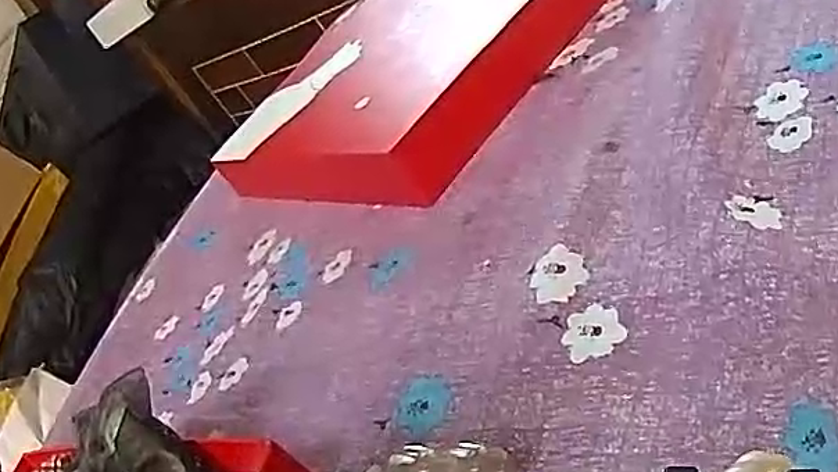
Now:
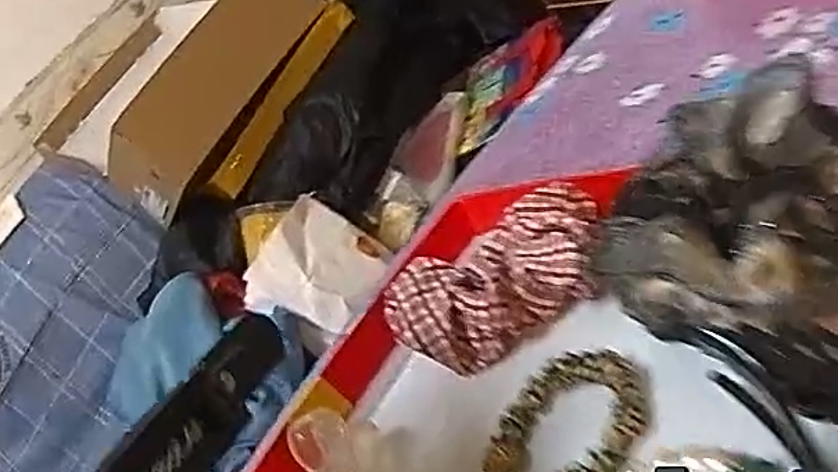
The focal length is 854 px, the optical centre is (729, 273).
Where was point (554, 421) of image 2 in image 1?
out of view
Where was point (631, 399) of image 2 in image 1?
out of view
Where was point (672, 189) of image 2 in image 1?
out of view
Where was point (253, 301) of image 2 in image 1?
out of view
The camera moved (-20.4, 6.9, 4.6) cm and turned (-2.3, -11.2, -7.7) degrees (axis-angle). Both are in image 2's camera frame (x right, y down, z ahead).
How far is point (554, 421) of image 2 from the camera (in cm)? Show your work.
Match in image 1: out of view, so can't triangulate
Depth by eye ≈ 28.0 cm
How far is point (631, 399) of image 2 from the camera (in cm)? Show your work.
Match in image 1: out of view, so can't triangulate
Depth by eye ≈ 26.7 cm
